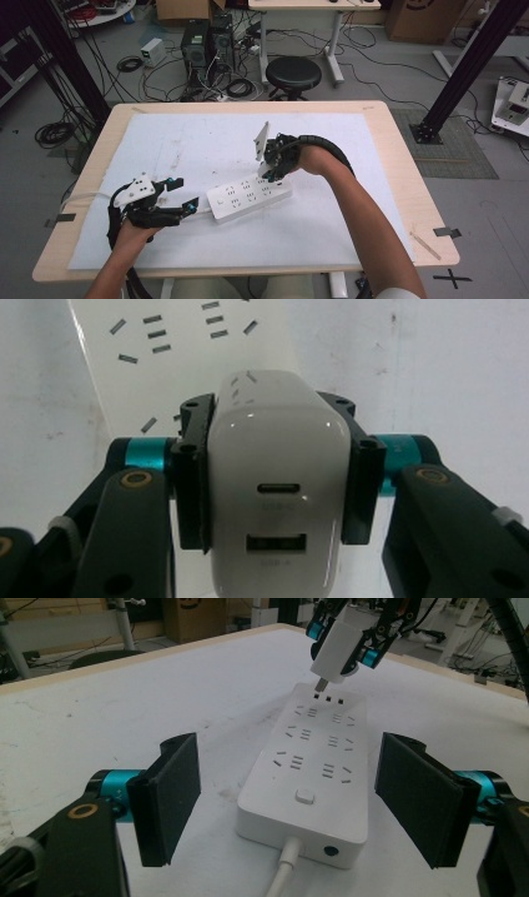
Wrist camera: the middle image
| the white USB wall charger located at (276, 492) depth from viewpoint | 0.084m. |
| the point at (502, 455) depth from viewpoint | 0.227m. |
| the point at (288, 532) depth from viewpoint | 0.089m. |
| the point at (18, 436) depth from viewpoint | 0.152m. |
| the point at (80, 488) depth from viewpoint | 0.160m. |
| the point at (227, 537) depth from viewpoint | 0.088m. |
